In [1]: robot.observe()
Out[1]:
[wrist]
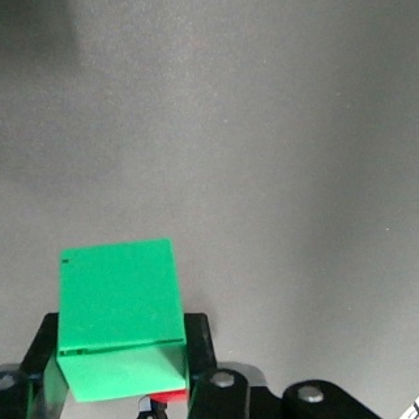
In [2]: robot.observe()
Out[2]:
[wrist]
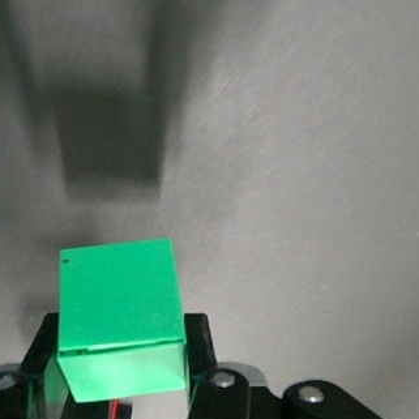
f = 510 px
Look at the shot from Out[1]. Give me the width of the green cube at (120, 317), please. 3.3 centimetres.
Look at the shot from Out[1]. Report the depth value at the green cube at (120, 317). 13.5 centimetres.
